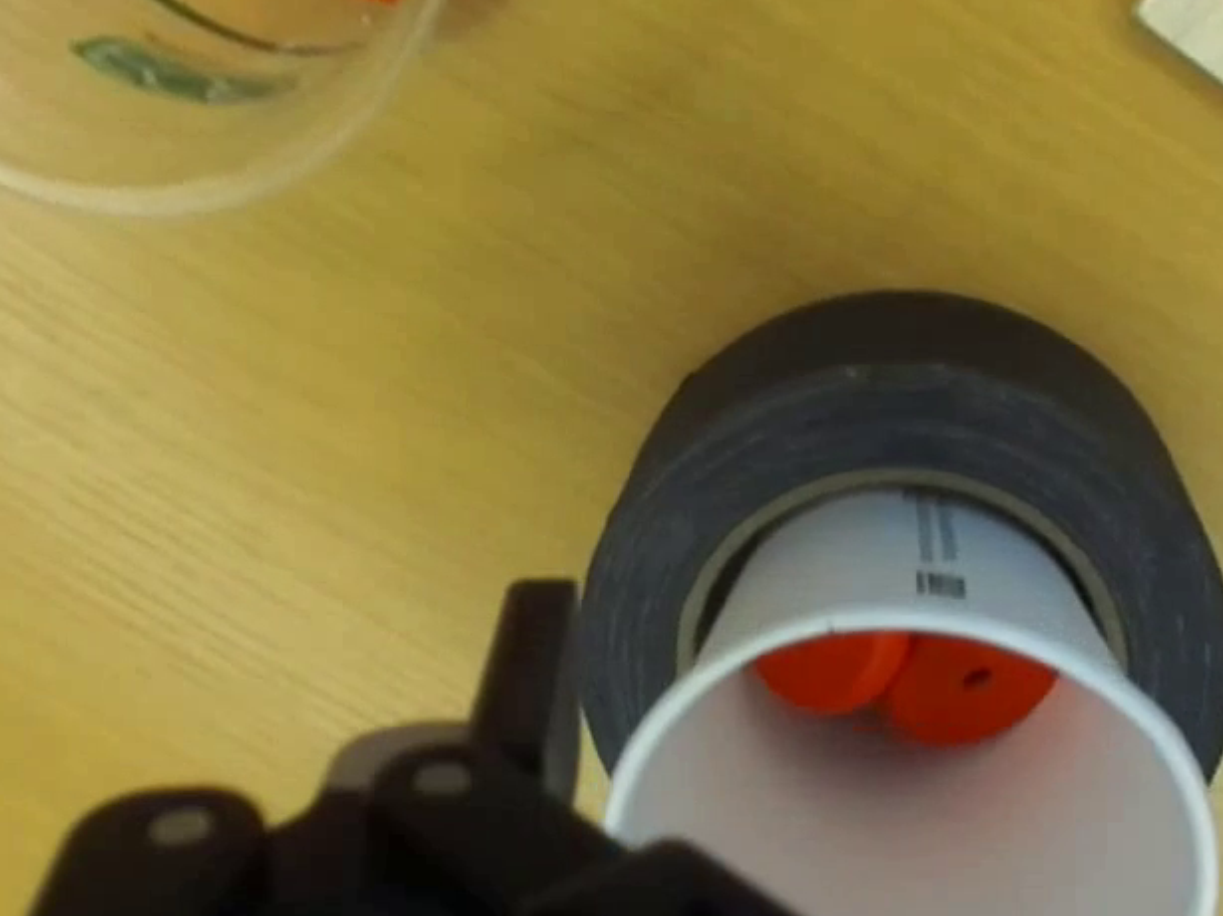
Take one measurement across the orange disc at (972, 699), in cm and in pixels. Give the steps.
Physical size ≈ 2.6 cm
Endpoints: (896, 674), (1025, 717)
Size in the image = √((1025 - 896)² + (717 - 674)²) = 136 px
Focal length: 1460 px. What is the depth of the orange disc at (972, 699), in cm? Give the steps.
Depth = focal length × physical size / size in the image = 1460 × 2.6 / 136 = 27.9 cm
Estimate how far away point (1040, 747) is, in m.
0.272
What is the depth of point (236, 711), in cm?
35.1
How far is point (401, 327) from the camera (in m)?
0.310
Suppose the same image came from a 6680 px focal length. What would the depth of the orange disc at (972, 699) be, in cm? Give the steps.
Depth = focal length × physical size / size in the image = 6680 × 2.6 / 136 = 127.7 cm
